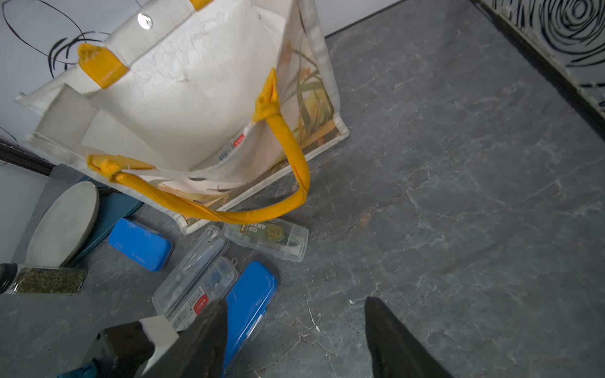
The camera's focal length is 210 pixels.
Looking at the wrist camera feed, what's the up/down separation between the bag at (167, 116) and the gripper's pointing line? Tell me briefly.
4.2 cm up in the wrist view.
Which way and how far, horizontally and vertically, to line the fingers up with the yellow handle at (108, 166)? Answer in a sentence.
Correction is 13.8 cm to the left and 3.2 cm up.
In this picture, the bag at (167, 116) is left of the gripper or right? Tell me briefly.
Left, that's it.
how far forward must the claw go to be level with the yellow handle at (108, 166)
Answer in a sentence.
That'd be 8.1 cm.
Relative to the gripper, is the blue case at (133, 239) on the left? Yes or no?
yes
Tell me the distance from the viewpoint to the bag at (167, 116). Tell me briefly.
Looks like 28.5 cm.
